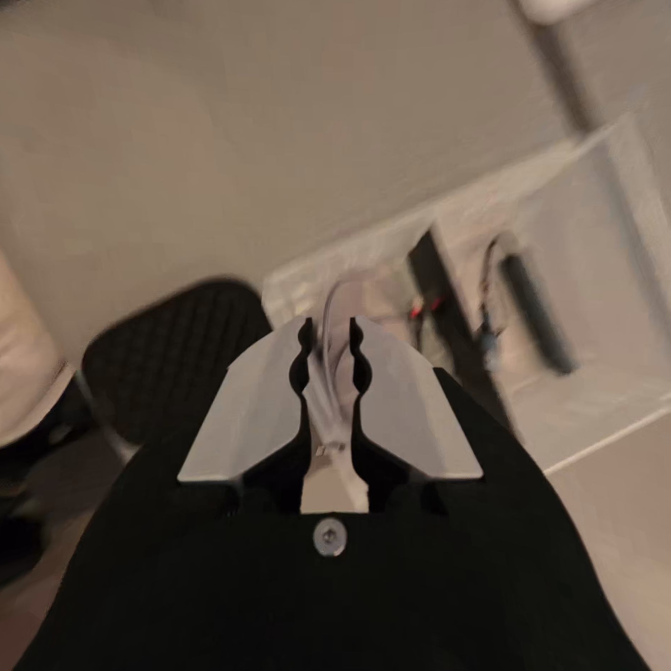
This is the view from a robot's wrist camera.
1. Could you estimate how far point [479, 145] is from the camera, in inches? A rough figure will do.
Roughly 12 in.
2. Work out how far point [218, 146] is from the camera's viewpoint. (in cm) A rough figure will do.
Roughly 29 cm.
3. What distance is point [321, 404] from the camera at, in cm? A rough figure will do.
Roughly 26 cm.
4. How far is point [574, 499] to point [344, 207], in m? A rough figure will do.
Roughly 0.41 m.
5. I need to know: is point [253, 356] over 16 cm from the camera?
Nope.
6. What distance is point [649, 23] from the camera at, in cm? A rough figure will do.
Roughly 32 cm.
